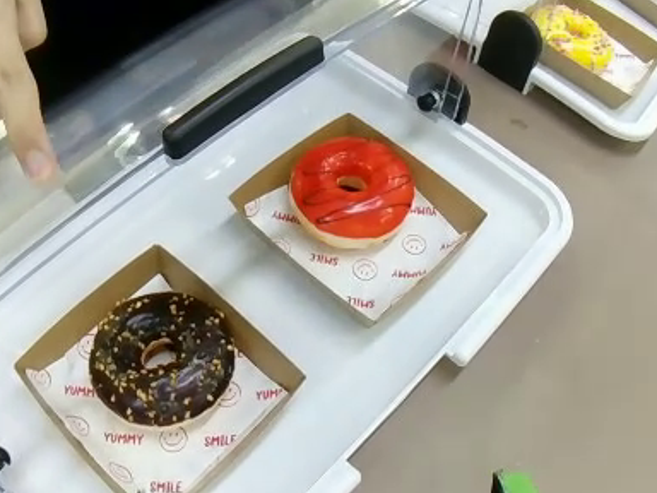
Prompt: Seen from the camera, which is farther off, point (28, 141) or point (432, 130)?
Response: point (432, 130)

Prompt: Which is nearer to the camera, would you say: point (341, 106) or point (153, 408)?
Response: point (153, 408)

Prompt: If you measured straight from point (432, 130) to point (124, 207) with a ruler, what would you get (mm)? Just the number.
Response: 258

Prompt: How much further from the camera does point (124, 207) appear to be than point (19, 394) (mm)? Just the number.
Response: 86

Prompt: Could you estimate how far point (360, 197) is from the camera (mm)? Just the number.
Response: 437

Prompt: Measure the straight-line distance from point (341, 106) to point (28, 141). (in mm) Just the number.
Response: 324

